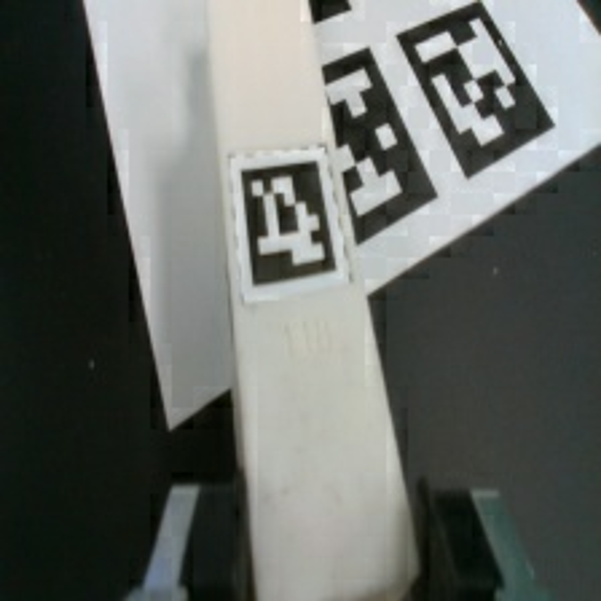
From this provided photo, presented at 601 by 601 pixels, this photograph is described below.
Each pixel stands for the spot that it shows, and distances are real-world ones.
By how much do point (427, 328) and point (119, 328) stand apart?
91 millimetres

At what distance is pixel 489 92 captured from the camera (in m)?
0.173

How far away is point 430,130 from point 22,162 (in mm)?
140

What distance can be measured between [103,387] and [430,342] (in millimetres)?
94

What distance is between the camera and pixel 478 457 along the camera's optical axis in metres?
0.120

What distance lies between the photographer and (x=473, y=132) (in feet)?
0.537

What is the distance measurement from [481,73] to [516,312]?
0.219 ft

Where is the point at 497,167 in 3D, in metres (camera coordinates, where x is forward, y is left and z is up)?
(0.159, -0.072, 0.027)

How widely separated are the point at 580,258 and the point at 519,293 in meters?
0.028

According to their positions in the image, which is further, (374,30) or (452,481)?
(374,30)

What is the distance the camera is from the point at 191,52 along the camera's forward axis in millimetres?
159

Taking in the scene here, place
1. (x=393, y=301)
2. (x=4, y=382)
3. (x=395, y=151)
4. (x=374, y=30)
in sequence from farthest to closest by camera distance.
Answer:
(x=374, y=30), (x=395, y=151), (x=393, y=301), (x=4, y=382)

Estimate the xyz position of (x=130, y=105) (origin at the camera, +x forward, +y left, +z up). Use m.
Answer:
(0.146, 0.060, 0.037)

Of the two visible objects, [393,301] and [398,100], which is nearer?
[393,301]

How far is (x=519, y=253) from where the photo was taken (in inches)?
5.77

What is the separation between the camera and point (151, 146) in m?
0.142

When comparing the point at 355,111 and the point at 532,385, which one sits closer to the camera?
the point at 532,385

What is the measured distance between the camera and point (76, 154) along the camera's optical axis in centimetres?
13.7

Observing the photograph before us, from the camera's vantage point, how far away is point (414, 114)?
16.3 centimetres

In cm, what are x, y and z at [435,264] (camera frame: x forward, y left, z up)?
(14.0, -4.3, 0.6)

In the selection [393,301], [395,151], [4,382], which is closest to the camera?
[4,382]

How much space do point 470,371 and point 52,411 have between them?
117 millimetres

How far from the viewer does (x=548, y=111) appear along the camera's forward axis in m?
0.174
